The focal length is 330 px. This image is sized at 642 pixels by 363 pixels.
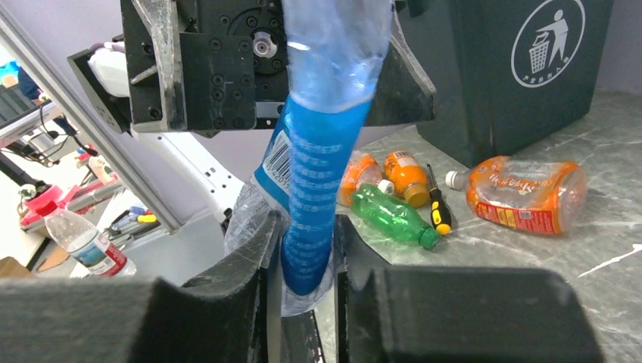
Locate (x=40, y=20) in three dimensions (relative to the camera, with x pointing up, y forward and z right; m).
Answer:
(0.280, 0.572, -0.504)

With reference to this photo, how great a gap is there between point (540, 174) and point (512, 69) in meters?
0.163

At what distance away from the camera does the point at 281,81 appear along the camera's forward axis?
193 mm

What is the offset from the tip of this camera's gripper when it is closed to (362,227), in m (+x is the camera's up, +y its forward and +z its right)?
(-0.067, 0.448, 0.070)

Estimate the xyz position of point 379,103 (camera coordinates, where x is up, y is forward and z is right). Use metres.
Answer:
(0.038, 0.164, 0.026)

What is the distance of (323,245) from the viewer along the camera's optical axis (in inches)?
4.38

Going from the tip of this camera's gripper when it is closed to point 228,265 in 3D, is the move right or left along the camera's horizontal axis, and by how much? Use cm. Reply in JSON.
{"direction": "left", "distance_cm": 2.0}

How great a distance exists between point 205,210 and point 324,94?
82.1 cm

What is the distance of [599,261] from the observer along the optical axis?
15.92 inches

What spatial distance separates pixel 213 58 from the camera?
16.7 centimetres

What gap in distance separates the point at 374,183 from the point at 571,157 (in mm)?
337

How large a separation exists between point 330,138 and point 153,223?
0.924 meters

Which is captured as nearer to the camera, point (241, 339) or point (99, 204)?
point (241, 339)

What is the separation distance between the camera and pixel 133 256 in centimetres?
78.4

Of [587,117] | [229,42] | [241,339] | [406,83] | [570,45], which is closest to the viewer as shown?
[241,339]

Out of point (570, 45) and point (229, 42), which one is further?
point (570, 45)

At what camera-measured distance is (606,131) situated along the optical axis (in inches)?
22.58

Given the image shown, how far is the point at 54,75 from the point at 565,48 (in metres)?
0.886

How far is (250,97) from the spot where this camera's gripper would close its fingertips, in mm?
77

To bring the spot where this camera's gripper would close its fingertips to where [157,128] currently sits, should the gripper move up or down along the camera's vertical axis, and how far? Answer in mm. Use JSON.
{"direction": "up", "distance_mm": 42}

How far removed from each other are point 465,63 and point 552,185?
207 millimetres

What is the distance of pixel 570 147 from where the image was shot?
0.575 meters

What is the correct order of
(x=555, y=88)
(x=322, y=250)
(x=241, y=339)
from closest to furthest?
(x=241, y=339)
(x=322, y=250)
(x=555, y=88)

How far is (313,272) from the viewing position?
118mm

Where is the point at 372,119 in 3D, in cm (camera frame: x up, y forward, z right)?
(3.1, 17.1, 2.4)

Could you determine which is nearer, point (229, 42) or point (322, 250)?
point (322, 250)

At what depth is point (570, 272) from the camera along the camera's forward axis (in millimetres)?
405
